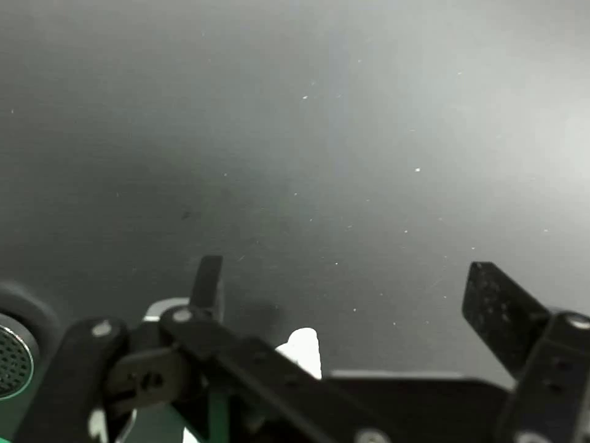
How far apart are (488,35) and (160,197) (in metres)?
0.306

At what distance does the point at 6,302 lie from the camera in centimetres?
41.1

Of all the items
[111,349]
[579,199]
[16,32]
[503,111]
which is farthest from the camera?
[579,199]

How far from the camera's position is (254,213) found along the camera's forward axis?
409mm

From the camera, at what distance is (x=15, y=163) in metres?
0.369

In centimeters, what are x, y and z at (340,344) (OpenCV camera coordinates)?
(4.5, 12.6, 46.4)

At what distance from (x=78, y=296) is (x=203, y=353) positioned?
0.374 meters

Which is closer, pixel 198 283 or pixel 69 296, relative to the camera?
pixel 198 283

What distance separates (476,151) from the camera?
16.29 inches

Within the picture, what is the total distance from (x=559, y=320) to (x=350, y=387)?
0.215ft

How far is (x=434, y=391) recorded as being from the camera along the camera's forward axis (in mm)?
94

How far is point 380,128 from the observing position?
39.6cm

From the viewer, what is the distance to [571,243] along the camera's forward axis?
45.7 centimetres

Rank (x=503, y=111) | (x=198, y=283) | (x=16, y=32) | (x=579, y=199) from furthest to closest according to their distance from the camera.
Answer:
(x=579, y=199)
(x=503, y=111)
(x=16, y=32)
(x=198, y=283)

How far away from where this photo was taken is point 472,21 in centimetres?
37.5

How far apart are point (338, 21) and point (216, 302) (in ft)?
0.985

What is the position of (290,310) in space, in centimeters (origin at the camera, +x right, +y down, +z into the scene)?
(-0.5, 8.8, 44.5)

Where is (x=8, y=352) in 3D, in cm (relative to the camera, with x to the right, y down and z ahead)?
(-26.2, 12.0, 39.5)

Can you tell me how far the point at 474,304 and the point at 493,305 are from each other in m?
0.013

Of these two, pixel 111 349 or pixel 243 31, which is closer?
pixel 111 349

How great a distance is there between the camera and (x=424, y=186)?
0.419 metres

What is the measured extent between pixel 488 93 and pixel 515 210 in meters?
0.114

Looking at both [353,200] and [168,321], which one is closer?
[168,321]
